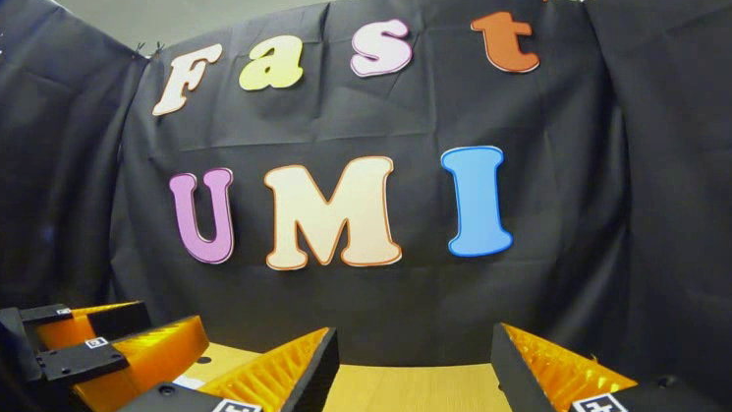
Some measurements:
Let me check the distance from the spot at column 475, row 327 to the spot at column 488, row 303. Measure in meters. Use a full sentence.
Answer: Measured point to point, the spot at column 475, row 327 and the spot at column 488, row 303 are 0.093 m apart.
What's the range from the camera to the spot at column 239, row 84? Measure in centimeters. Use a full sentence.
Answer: The spot at column 239, row 84 appears at a camera distance of 84.3 cm.
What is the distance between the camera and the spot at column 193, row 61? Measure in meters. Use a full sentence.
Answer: The spot at column 193, row 61 sits 0.865 m from the camera.
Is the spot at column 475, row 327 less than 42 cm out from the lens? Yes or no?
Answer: no
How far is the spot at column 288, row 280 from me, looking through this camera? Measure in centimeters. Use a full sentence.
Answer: Measured from the camera, the spot at column 288, row 280 is 87.2 cm away.
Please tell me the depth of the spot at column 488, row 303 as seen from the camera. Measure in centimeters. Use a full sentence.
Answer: From where the picture was taken, the spot at column 488, row 303 is about 77.8 cm away.
